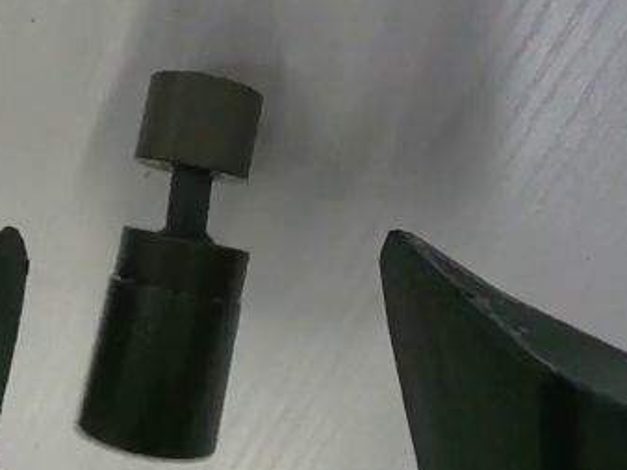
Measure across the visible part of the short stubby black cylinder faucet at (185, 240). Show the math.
Actual span ~ 7.5 cm
Opposite edges: (143, 453), (218, 76)
Span in the image = sqrt((218 - 143)**2 + (453 - 76)**2) = 384 px
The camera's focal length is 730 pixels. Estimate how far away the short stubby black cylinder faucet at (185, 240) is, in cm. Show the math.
Distance from the camera = focal length * actual span / span in the image = 730 * 7.5 / 384 = 14.3 cm
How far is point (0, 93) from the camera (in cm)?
17.0
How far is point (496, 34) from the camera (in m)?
0.14
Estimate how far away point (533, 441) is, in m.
0.08
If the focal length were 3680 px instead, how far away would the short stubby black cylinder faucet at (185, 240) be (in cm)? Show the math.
Distance from the camera = focal length * actual span / span in the image = 3680 * 7.5 / 384 = 71.9 cm
